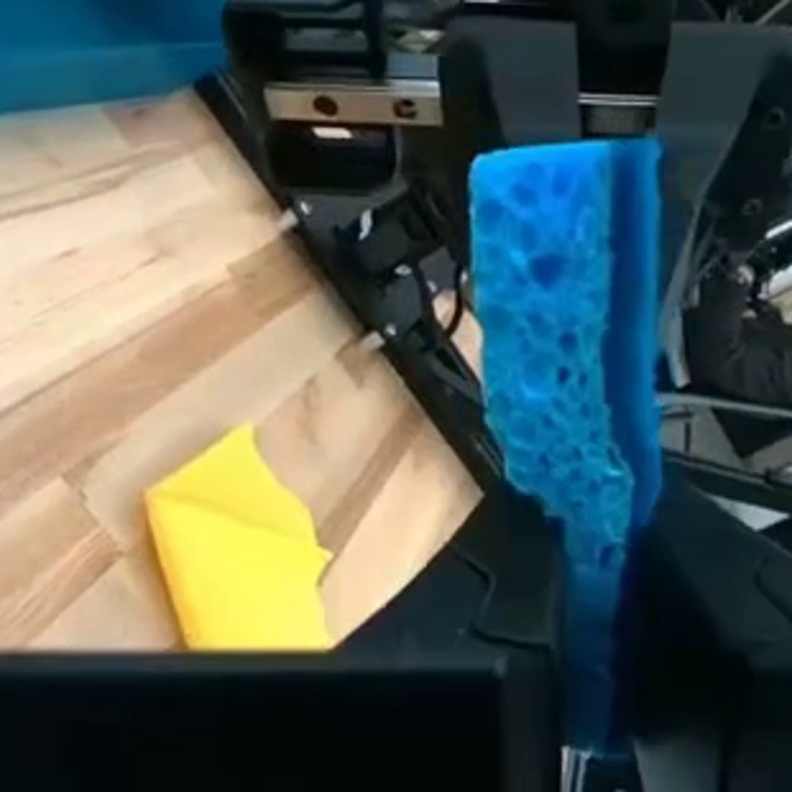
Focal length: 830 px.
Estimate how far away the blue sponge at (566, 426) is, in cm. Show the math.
Real size: about 5.6 cm
Endpoints: (564, 147), (569, 739)
Apparent size = sqrt((569 - 564)^2 + (739 - 147)^2) = 592 px
Depth = focal length * real size / apparent size = 830 * 5.6 / 592 = 7.9 cm
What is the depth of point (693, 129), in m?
0.17
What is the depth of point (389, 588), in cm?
50.6
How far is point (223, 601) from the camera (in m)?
0.38
